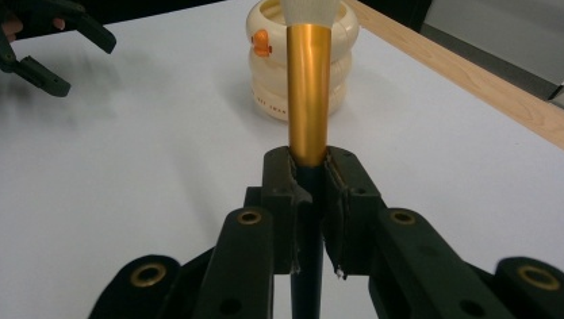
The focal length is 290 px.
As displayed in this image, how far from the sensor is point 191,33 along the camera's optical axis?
0.431 meters

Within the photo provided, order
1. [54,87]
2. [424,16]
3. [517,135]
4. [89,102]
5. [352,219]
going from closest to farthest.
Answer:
[352,219]
[54,87]
[517,135]
[89,102]
[424,16]

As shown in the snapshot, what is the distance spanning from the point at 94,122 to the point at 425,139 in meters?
0.340

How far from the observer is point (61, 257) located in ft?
0.691

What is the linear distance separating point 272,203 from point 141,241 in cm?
18.8

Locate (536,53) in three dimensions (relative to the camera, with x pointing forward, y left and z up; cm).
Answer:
(132.0, -114.3, 47.7)

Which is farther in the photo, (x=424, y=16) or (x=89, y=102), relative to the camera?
(x=424, y=16)

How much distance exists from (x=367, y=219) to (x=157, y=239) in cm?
19.2

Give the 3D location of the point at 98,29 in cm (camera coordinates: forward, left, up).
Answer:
(32.1, 20.4, 14.5)

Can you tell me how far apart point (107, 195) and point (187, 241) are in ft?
0.286

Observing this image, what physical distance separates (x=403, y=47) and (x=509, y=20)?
133.4cm

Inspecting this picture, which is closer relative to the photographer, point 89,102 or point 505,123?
point 505,123

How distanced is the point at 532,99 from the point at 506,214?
22.2cm

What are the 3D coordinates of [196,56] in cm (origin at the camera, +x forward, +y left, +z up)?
(39.2, 11.4, 13.9)

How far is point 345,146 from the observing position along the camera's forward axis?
28.3 centimetres

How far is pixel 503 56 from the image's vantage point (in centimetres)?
142.8

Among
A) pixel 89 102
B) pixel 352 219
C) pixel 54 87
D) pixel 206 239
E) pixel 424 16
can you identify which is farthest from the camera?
pixel 424 16

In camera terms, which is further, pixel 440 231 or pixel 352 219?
pixel 440 231

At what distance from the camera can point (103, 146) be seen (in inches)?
11.15

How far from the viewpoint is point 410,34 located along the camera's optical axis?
0.471 meters

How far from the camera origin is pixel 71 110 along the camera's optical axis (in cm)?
31.7

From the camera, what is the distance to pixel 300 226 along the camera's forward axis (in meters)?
0.088

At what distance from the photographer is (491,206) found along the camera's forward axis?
240mm
